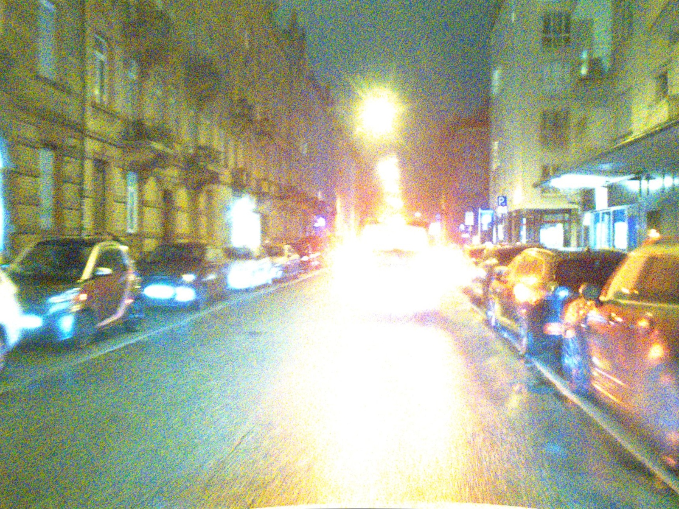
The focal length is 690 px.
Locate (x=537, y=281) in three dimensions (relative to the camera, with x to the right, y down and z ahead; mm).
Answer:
(2604, 338, 8972)

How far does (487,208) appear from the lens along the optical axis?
29905mm

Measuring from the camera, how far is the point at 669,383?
15.2 feet

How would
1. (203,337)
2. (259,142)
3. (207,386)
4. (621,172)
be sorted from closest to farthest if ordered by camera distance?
(207,386), (203,337), (621,172), (259,142)

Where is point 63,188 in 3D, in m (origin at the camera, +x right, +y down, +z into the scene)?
(-7.53, -1.72, 18.91)

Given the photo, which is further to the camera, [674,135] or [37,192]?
[37,192]

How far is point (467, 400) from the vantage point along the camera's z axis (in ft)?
22.6

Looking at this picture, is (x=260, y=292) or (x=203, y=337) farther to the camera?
(x=260, y=292)

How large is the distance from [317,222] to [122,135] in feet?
144

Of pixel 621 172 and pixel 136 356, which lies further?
pixel 621 172

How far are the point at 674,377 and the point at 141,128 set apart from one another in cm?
2056

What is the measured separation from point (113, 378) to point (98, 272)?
292cm

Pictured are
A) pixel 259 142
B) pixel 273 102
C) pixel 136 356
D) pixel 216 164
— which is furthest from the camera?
pixel 273 102

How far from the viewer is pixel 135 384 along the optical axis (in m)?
7.47

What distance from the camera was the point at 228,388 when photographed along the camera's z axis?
283 inches

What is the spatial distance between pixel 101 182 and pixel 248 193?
1352cm

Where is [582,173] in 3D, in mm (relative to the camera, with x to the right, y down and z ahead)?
(8088, -2564, 22594)

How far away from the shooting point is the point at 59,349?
9944 mm

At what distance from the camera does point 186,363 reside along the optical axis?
873 cm

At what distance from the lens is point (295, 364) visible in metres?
8.28

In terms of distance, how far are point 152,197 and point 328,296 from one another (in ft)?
33.1

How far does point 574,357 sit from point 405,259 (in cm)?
604

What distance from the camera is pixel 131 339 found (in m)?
11.0
